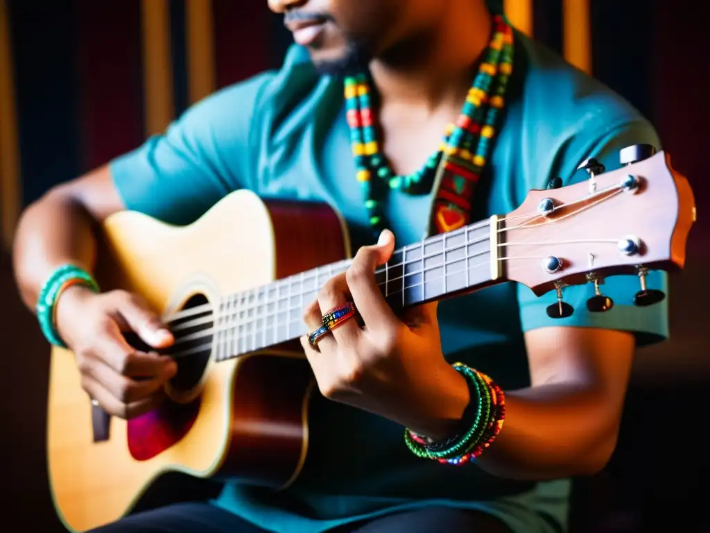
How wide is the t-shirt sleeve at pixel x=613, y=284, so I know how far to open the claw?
17.3 cm
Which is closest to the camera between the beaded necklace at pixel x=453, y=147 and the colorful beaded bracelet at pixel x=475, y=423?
the colorful beaded bracelet
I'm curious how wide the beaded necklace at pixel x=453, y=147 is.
14.7 cm
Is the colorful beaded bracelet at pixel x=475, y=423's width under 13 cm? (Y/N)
Y
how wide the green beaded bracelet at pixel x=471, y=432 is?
7.1 cm
